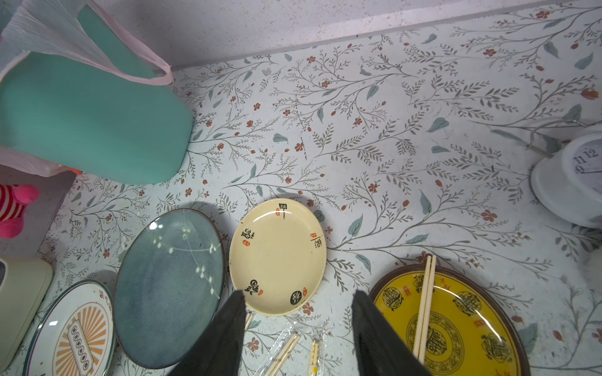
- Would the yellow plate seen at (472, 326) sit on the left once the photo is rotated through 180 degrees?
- Yes.
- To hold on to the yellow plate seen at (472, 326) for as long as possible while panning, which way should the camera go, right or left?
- Right.
